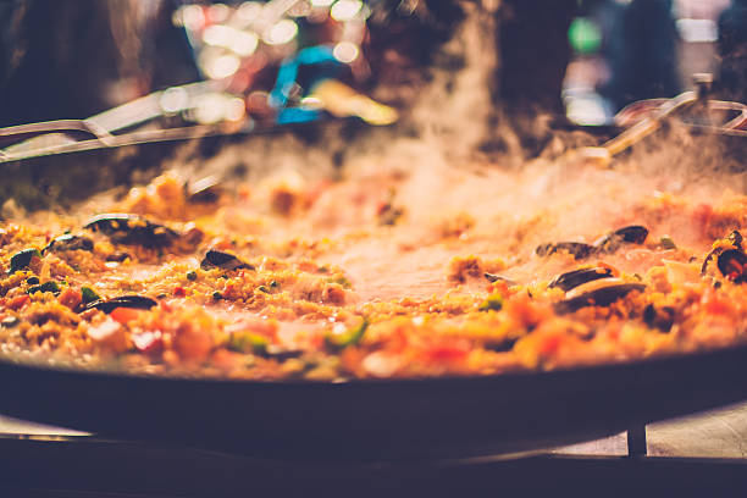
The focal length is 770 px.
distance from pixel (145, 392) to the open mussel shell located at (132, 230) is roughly 26.3 cm
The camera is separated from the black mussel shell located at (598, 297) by 43.2 cm.
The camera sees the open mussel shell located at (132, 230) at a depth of 61.0 cm.
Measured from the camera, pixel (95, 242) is 59.8 cm away.
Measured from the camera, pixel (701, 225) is 56.4 cm away.
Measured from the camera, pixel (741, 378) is 39.3 cm away.
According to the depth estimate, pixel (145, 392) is 37.5 cm from the camera.
